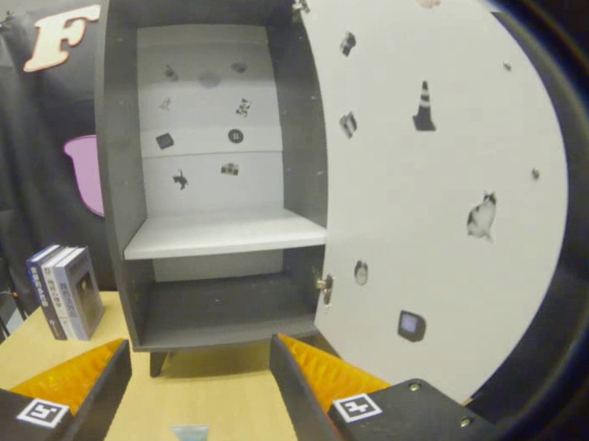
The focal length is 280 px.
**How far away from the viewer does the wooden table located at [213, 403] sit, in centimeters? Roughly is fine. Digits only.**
41

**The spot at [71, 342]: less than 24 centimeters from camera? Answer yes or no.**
no

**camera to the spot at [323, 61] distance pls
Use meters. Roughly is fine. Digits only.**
0.40

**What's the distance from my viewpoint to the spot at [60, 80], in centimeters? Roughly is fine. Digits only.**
54

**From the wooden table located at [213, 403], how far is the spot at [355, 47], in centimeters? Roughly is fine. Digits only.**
71

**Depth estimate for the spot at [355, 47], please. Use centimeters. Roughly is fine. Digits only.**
30

